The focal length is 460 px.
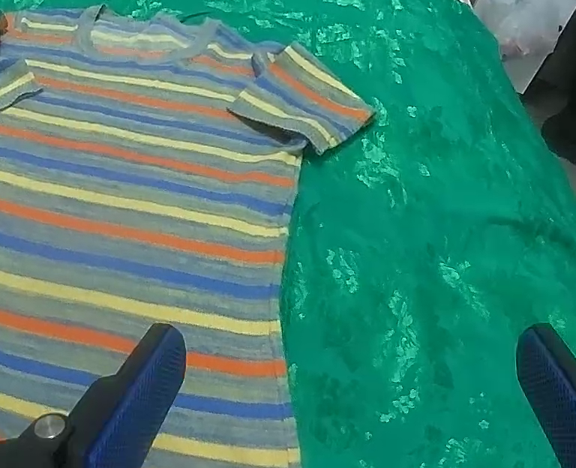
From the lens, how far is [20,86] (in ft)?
1.161

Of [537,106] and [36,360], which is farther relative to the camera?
[537,106]

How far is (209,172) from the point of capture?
0.358 meters

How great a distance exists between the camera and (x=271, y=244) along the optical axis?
32.5 centimetres

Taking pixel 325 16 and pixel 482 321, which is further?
pixel 325 16

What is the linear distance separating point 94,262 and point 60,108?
0.557 ft

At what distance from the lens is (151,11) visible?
51.6cm

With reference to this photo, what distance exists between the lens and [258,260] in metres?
0.313

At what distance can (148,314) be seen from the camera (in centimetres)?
26.7

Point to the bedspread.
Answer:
(418, 229)

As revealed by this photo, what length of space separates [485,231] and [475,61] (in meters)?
0.438

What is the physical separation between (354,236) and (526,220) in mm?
204

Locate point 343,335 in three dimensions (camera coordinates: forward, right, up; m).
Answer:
(0.297, 0.036, -0.068)

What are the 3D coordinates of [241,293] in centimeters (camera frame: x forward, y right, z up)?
(29.3, -3.1, -3.9)

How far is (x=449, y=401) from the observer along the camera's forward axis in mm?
278

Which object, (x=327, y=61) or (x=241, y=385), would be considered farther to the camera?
(x=327, y=61)

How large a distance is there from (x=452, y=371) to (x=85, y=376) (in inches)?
9.35

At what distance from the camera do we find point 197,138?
38.3 cm
